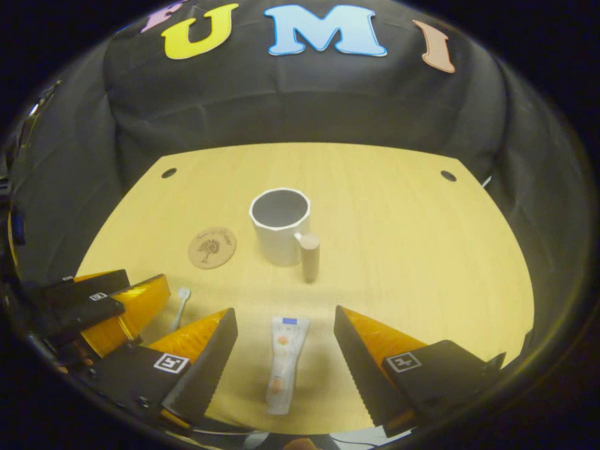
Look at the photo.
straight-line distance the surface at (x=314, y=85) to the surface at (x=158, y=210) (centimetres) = 61.2
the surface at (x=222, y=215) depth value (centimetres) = 37.0
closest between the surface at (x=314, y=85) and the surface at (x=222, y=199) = surface at (x=222, y=199)
